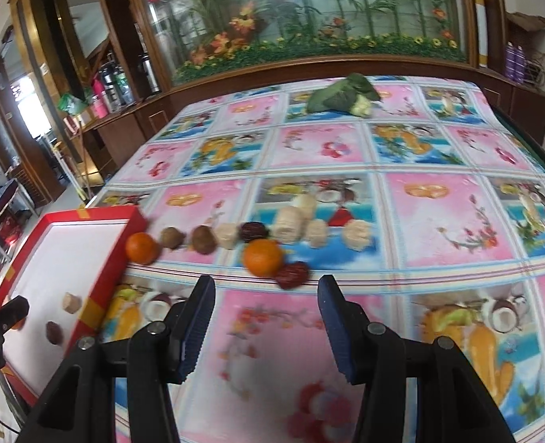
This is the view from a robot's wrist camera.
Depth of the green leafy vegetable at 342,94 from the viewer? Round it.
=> Approximately 37 cm
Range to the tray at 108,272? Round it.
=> Approximately 20 cm
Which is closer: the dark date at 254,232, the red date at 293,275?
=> The red date
